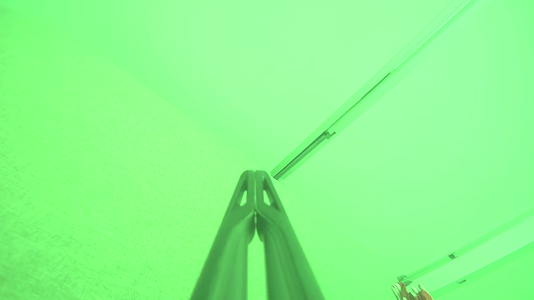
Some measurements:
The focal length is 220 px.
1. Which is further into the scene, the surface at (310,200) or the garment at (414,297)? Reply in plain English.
The surface at (310,200) sits farther back.
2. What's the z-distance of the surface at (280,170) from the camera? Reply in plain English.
Close to 809mm.
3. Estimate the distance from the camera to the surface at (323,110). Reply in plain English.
Roughly 711mm from the viewpoint.
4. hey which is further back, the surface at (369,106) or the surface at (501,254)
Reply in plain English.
The surface at (501,254) is farther.
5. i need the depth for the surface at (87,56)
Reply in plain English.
Estimated at 322mm.
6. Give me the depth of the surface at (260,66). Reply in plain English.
I'd estimate 632mm.
